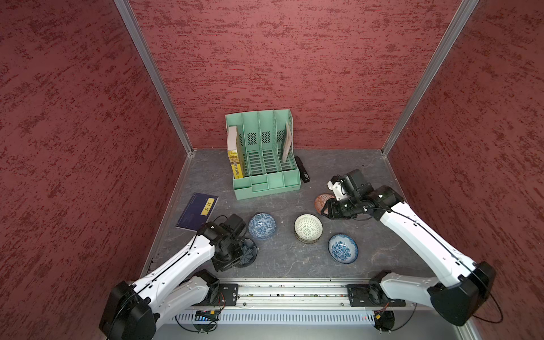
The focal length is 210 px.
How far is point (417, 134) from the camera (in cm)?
100.0
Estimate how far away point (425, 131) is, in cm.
94.5
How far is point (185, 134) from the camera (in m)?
1.172
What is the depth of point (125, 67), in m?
0.756
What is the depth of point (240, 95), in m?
0.989
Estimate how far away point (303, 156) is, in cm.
120.9
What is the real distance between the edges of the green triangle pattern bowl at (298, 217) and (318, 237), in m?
0.114
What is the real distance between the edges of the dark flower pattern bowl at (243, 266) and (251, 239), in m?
0.109
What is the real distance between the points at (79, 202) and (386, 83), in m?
1.228
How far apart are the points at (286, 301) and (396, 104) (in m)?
1.028
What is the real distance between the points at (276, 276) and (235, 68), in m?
0.879
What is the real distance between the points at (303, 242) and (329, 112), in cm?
65.9
